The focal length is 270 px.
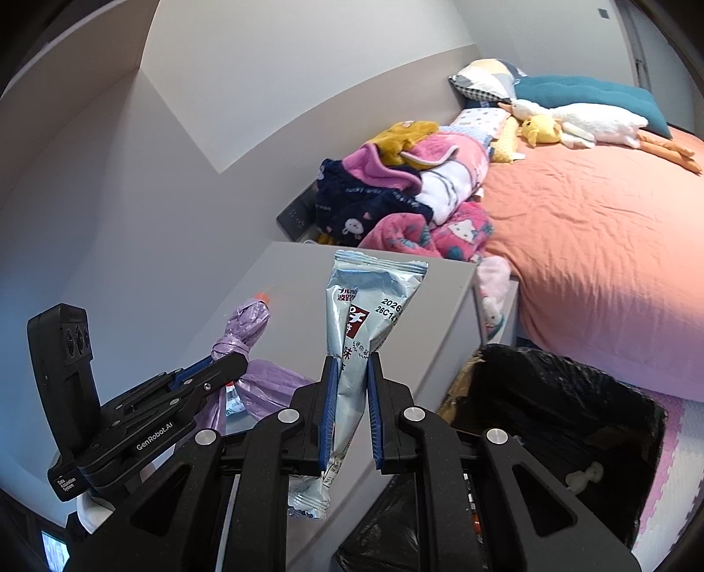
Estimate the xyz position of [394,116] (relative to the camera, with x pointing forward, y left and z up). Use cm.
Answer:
(86.3, -16.0, 68.9)

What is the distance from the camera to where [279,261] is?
1.835 feet

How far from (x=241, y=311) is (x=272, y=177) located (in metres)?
0.512

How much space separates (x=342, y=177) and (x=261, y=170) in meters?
0.201

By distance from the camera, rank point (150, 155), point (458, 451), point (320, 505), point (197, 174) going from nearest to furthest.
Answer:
point (458, 451)
point (320, 505)
point (150, 155)
point (197, 174)

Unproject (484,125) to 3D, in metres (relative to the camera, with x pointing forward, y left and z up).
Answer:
(0.972, -0.618, 0.803)

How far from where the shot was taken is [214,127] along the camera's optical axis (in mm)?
457

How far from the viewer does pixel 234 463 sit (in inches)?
2.43

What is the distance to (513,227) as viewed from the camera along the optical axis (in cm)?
66.6

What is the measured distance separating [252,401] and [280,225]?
554mm

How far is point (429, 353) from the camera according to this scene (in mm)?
274

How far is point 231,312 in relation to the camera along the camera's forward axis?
1.722 feet

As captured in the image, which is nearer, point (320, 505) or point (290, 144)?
point (320, 505)

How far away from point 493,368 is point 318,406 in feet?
1.077

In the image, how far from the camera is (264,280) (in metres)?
0.537

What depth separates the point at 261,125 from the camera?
0.538 metres

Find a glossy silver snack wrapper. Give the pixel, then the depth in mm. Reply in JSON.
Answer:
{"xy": [364, 308], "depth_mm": 133}

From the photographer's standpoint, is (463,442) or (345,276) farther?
(345,276)
